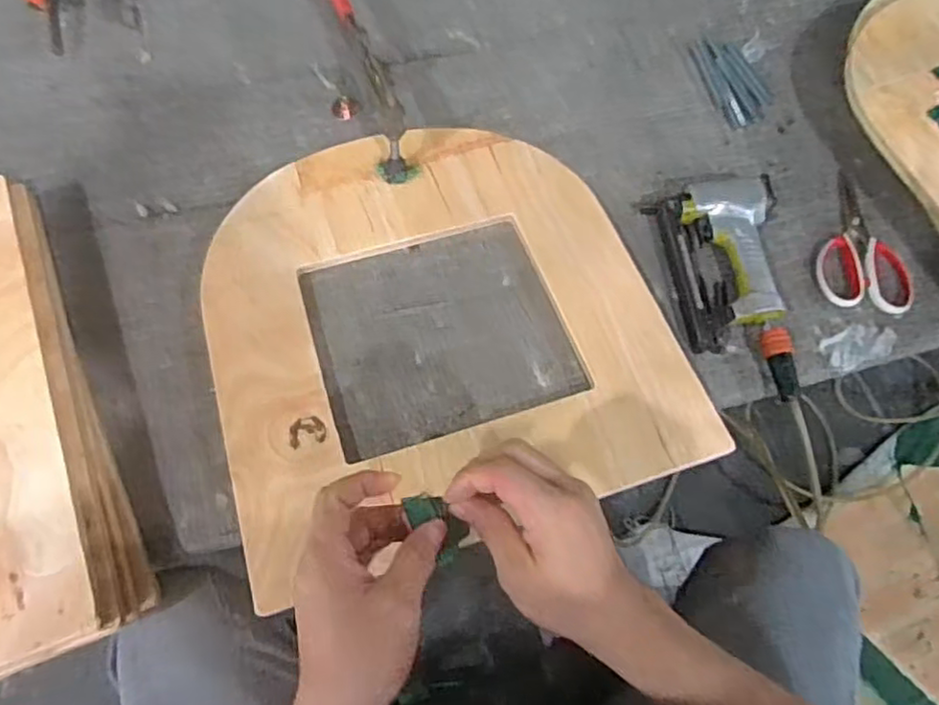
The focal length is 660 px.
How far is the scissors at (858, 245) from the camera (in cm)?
74.5
